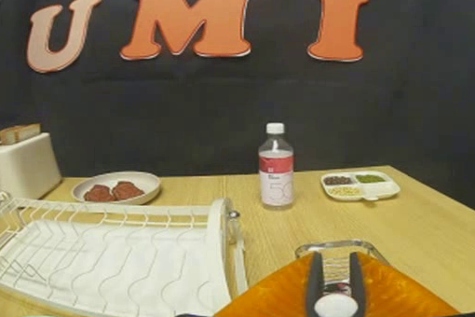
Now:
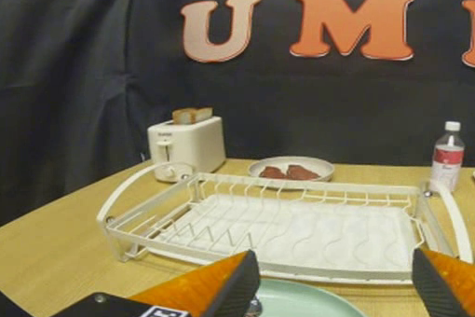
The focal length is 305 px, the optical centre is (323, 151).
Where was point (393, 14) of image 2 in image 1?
[233, 6]
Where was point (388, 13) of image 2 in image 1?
[228, 6]
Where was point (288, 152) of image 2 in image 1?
[122, 166]
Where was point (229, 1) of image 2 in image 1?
[72, 4]
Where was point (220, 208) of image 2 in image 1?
[41, 235]
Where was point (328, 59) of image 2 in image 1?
[160, 60]
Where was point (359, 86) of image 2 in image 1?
[195, 88]
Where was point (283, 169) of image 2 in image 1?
[111, 187]
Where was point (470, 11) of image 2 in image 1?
out of view
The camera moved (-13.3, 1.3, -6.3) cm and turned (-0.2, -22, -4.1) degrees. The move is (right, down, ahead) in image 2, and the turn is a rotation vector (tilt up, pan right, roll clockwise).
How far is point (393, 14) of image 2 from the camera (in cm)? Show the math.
In image 1: (233, 6)
Lens distortion: too large to triangulate
Depth by eye ~ 77.6 cm
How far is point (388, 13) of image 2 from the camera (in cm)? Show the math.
In image 1: (228, 6)
Lens distortion: too large to triangulate
Depth by eye ~ 77.7 cm
